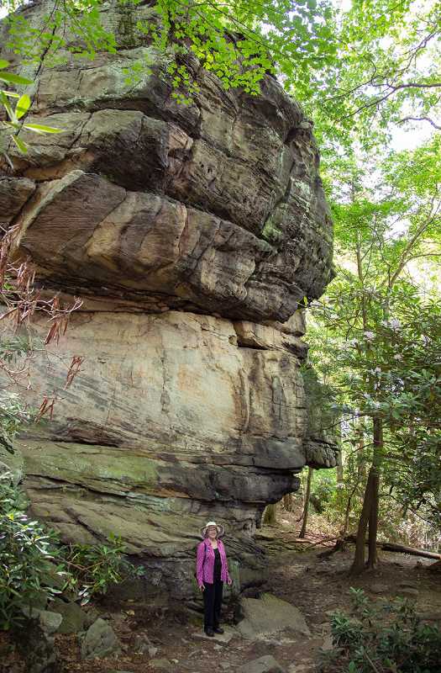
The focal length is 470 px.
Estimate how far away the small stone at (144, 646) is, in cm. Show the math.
Edges: (143, 633), (143, 654)
Actual size ≈ 29.6 cm
Size in the image = 654 - 633 = 21 px
Depth = focal length · actual size / size in the image = 470 · 29.6 / 21 = 662.5 cm
